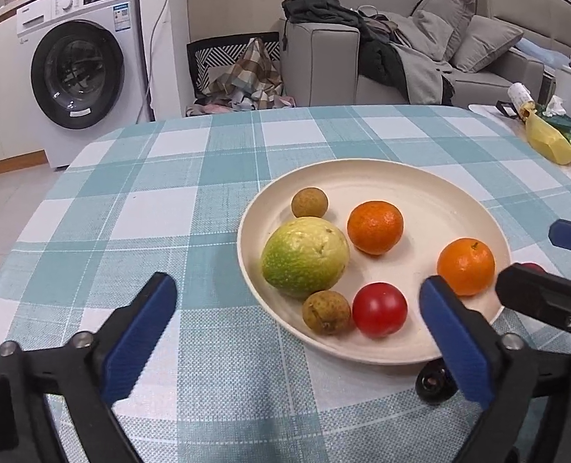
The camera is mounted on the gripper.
[request] whats closer to the camera the spot at pixel 349,143 or the spot at pixel 295,264
[reply] the spot at pixel 295,264
[request] If I'm looking through this camera, how far away is the spot at pixel 450,421?
[reply] 0.12 metres
[request] Depth-wise, how much farther is the spot at pixel 410,169 than the spot at pixel 263,362?
[reply] 0.10 metres
[request] depth from camera for the spot at pixel 177,230
[reply] 0.25 metres
[request] What's the depth to the spot at pixel 151,310?
[reply] 0.09 metres
